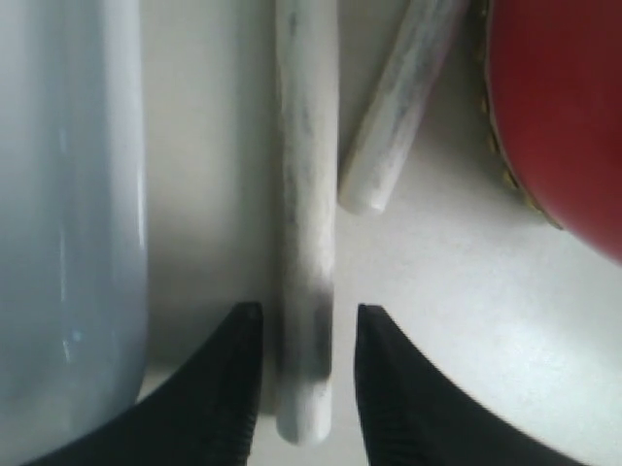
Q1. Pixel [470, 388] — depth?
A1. 15.9 cm

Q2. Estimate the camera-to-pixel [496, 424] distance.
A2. 7.0 cm

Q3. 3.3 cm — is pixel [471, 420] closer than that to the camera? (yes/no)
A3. no

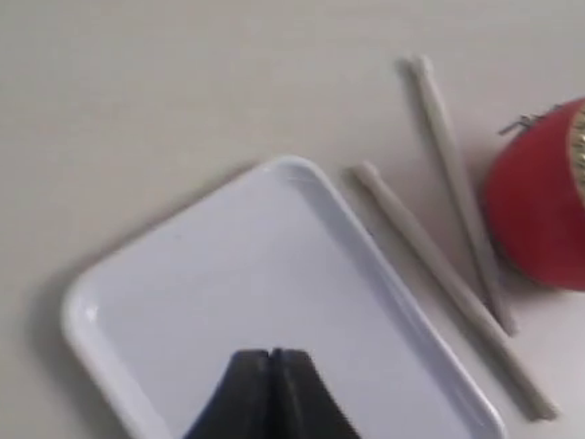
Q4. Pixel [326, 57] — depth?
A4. 49.8 cm

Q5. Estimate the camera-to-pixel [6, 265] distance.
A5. 36.5 cm

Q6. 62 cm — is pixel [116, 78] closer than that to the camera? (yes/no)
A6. yes

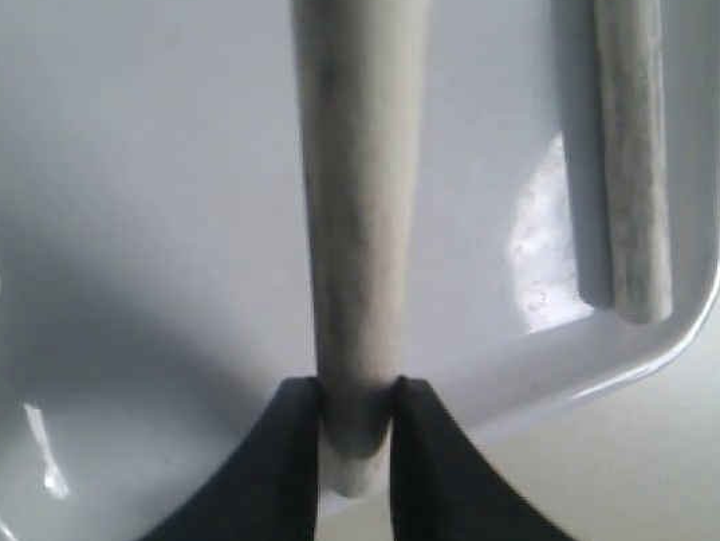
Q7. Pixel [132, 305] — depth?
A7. 13.1 cm

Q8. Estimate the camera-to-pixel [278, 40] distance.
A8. 13.0 cm

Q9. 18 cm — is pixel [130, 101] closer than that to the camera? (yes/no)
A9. yes

